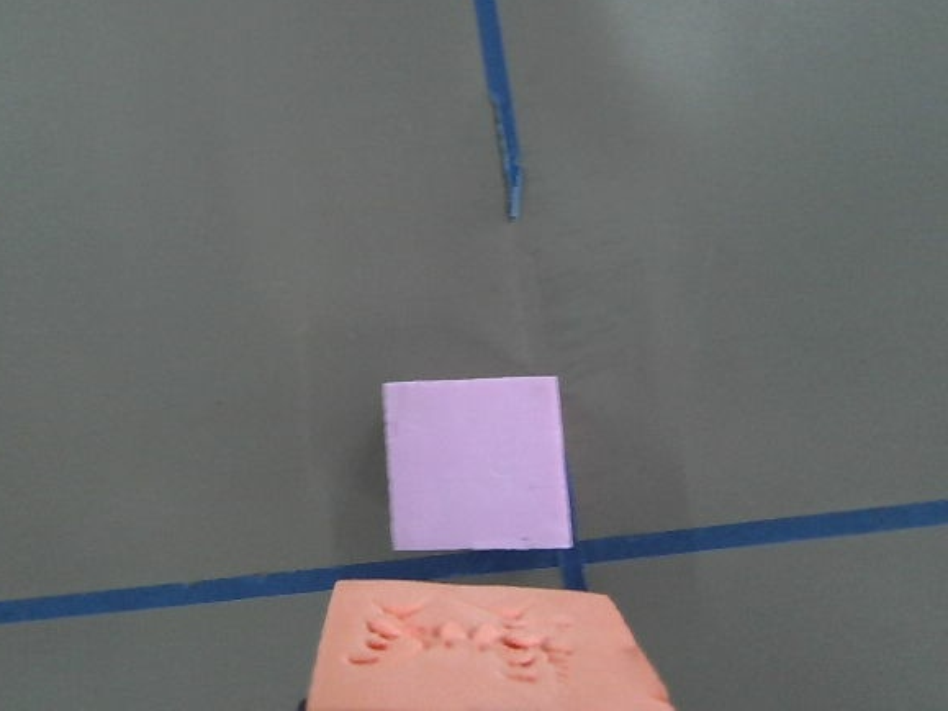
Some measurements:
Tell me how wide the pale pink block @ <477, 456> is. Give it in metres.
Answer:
0.062 m
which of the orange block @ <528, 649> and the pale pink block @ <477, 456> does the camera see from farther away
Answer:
The pale pink block
